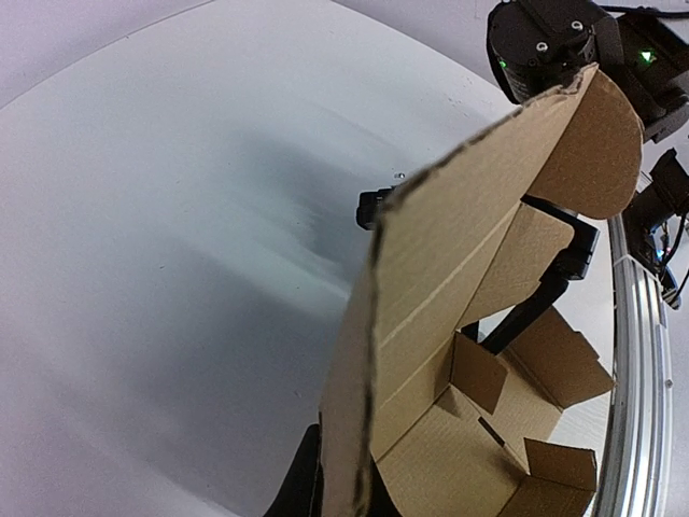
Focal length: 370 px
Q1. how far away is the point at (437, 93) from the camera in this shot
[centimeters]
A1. 47.2

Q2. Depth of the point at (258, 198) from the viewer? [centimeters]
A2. 28.8

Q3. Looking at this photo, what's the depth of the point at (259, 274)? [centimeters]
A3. 25.4

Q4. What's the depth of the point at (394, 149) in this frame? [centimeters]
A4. 37.0

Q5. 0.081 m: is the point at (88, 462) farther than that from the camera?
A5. yep

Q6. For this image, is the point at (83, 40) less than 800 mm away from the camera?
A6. yep

